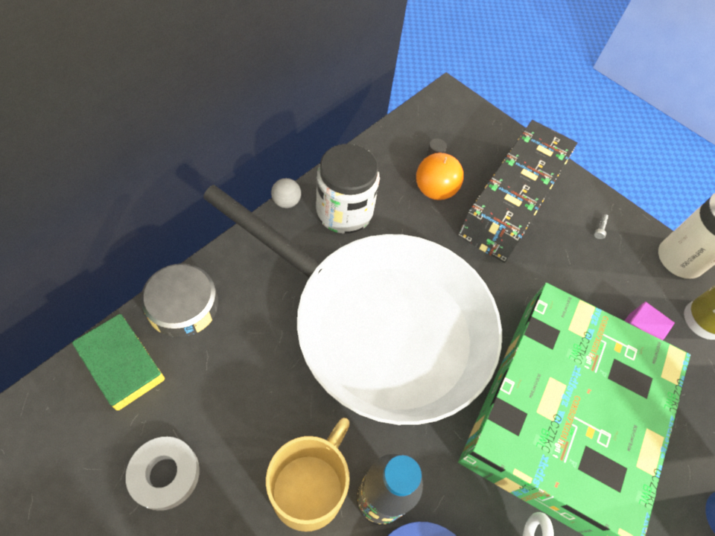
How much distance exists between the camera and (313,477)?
589 millimetres

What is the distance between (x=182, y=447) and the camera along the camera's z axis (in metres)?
0.579

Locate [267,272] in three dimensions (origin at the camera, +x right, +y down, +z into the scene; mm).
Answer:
(-117, 6, 710)

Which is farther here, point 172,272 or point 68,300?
point 68,300

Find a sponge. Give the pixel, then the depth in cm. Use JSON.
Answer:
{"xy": [118, 362], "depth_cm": 61.2}

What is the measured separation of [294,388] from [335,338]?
0.078 metres

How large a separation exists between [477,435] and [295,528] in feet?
0.689

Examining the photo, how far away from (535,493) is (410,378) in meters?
0.180

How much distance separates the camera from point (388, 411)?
0.620 metres

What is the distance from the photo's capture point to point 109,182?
0.680m

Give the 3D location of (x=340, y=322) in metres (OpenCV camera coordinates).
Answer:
(-0.021, 0.068, 0.680)

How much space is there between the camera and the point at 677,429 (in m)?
0.653

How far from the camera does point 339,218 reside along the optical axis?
71.3cm

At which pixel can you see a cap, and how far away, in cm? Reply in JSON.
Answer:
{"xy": [436, 147], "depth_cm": 80.6}

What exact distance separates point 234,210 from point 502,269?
359 millimetres

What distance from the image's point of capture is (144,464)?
0.567 meters

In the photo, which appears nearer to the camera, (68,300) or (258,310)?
(258,310)

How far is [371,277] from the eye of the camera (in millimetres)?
715

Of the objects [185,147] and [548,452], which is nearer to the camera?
[548,452]
